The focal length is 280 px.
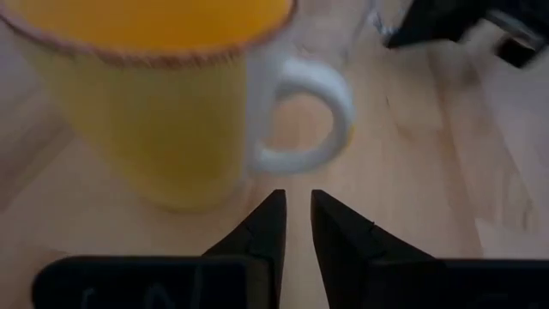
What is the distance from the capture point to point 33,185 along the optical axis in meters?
0.151

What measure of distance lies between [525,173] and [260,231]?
9.46 inches

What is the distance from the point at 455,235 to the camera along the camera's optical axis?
0.170 metres

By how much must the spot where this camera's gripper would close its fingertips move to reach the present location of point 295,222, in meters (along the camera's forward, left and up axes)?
(0.051, -0.001, -0.018)

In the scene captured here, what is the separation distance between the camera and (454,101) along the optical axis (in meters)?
0.255

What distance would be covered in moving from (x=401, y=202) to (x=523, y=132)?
159mm

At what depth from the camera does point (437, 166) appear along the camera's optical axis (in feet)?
0.663

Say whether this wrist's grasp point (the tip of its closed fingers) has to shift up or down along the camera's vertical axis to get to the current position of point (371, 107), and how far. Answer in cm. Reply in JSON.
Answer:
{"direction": "up", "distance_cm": 6.1}

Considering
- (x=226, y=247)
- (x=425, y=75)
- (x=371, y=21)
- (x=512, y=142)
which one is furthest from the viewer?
(x=371, y=21)

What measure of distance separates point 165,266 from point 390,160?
0.627 ft

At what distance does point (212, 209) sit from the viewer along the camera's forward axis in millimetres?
158

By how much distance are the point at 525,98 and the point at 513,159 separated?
0.339 feet

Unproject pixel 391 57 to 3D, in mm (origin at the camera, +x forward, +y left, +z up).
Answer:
(287, -120, 105)

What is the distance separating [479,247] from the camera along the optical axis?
167mm

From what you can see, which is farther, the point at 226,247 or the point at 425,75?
the point at 425,75

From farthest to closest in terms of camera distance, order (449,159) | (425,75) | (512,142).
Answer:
(425,75)
(512,142)
(449,159)

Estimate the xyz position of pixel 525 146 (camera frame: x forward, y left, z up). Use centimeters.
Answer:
(23.1, -20.9, 1.0)

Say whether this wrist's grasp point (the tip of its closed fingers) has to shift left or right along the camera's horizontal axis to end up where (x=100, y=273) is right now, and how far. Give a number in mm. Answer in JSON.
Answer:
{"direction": "left", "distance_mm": 32}

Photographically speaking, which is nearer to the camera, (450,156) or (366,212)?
(366,212)

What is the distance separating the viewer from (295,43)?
10.90 inches

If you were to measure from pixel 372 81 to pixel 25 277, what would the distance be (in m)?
0.272

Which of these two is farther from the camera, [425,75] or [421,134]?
[425,75]

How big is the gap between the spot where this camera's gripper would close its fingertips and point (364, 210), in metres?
0.077

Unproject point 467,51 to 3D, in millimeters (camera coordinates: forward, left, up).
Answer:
(320, -223, 123)

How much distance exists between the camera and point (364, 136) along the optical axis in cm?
21.1

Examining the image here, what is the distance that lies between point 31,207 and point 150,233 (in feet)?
0.209

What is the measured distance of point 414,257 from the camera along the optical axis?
5.8cm
